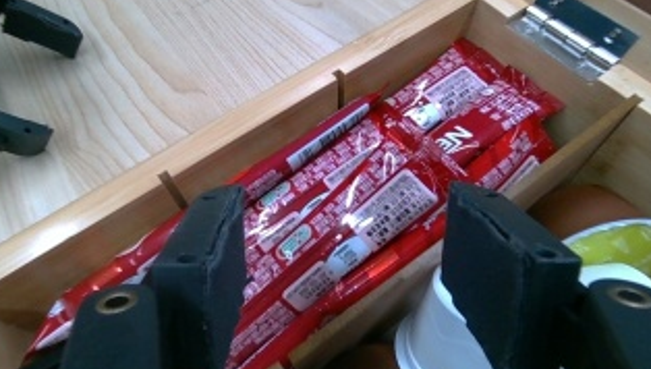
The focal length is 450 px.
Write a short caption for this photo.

Gripper over a wooden box of red packets

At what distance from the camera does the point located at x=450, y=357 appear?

about 12.3 cm

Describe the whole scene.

An open wooden box with dividers sits on a pale wood-grain surface, with a metal hinge near the top right. One long compartment is filled with shiny red packets printed with white text and barcodes, and the next compartment holds white, brown and green rounded items. Black gripper fingers reach in from the bottom of the view.

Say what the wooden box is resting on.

A light wood-grain surface

